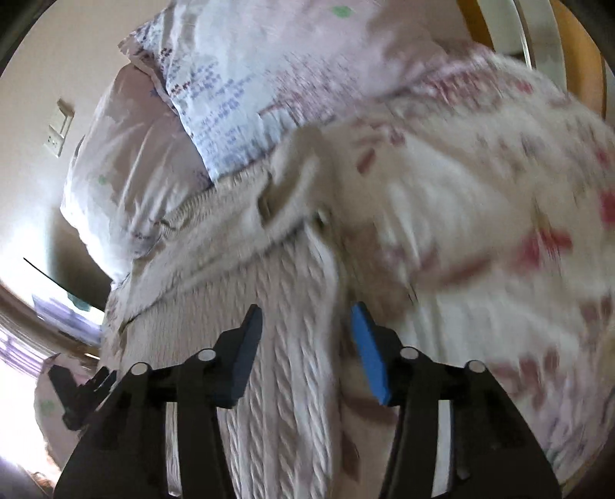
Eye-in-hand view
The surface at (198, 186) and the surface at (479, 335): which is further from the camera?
The surface at (198, 186).
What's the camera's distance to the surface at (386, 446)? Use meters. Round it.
~0.09 m.
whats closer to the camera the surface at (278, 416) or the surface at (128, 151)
The surface at (278, 416).
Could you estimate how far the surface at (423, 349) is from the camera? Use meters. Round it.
~0.10 m.
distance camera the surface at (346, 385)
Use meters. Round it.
~0.12 m.
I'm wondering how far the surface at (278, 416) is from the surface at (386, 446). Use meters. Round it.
~0.07 m.
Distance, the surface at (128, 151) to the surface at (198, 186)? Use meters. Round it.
~0.16 m.
